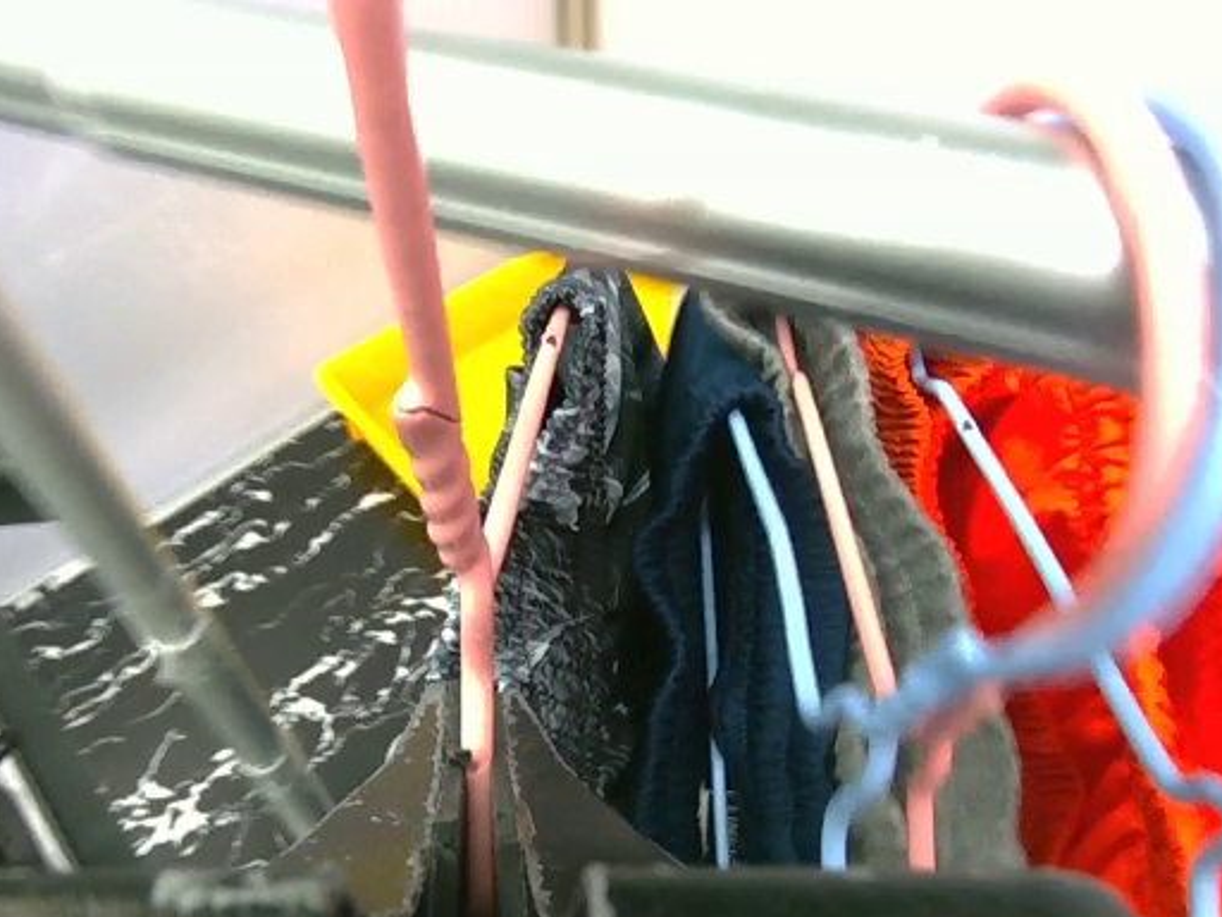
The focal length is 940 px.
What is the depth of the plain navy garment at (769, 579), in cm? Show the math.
True size ≈ 5.1 cm
Endpoints: (640, 579), (841, 579)
Size in pixels = 841 - 640 = 201 px
Depth = focal length × true size / size in pixels = 940 × 5.1 / 201 = 23.9 cm
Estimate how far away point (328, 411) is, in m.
0.859
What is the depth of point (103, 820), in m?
0.655
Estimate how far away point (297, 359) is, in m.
0.869
